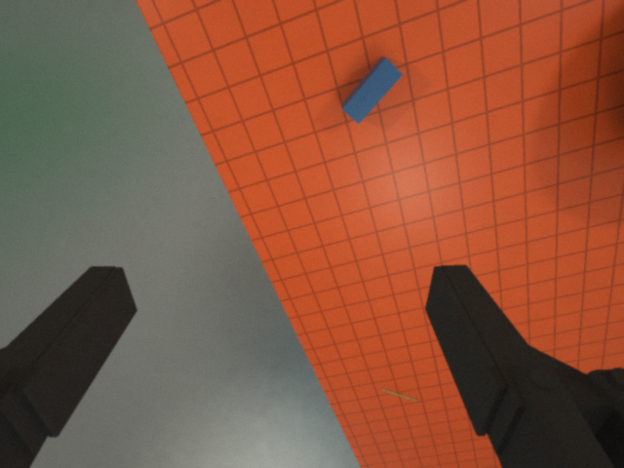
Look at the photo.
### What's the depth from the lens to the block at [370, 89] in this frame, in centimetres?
about 26.0 cm

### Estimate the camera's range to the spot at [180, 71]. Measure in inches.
about 11.0 in

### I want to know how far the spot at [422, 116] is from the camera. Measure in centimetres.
about 29.2 cm

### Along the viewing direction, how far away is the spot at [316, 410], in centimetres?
about 167.0 cm

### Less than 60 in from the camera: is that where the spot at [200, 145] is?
yes

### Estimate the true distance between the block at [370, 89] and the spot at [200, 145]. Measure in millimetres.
about 880 mm

